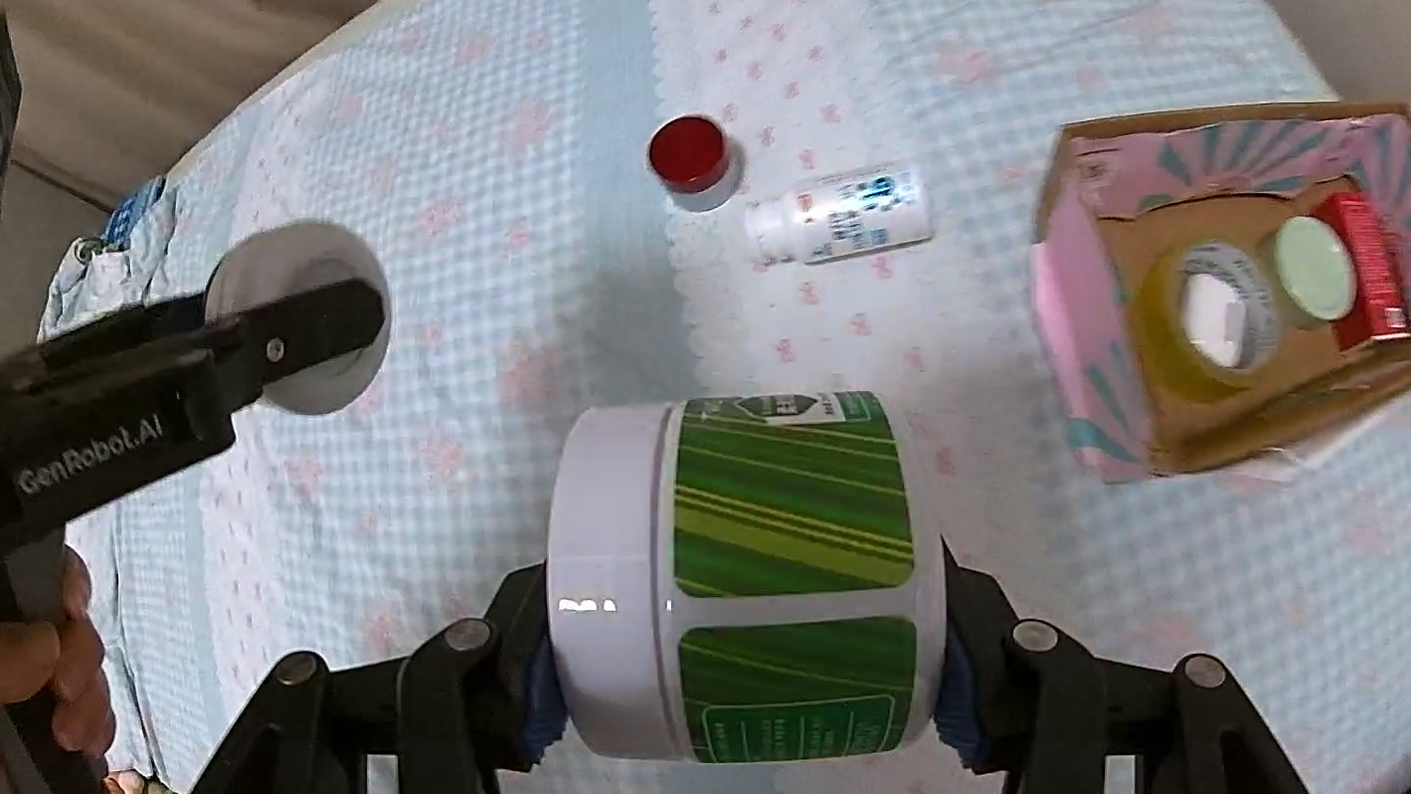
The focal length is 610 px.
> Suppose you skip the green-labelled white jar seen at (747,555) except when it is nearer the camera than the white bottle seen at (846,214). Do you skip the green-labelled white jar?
no
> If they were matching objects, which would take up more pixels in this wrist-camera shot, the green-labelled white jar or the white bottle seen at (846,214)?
the green-labelled white jar
